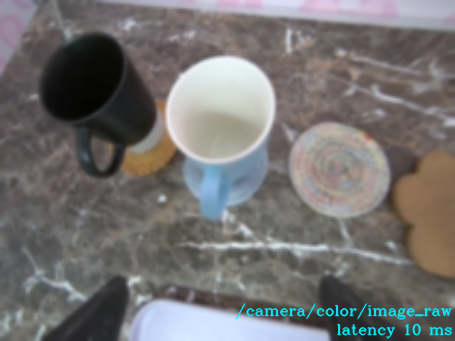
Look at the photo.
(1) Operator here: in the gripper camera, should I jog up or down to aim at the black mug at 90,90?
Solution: up
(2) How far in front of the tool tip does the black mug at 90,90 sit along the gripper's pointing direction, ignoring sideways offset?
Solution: 17.9 cm
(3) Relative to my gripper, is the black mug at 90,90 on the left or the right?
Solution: left
